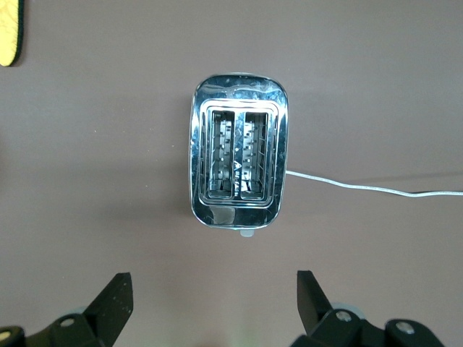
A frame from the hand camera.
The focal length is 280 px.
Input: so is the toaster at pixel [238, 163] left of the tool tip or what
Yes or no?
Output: no
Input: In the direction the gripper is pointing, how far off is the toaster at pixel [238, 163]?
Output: 11.5 in ahead.
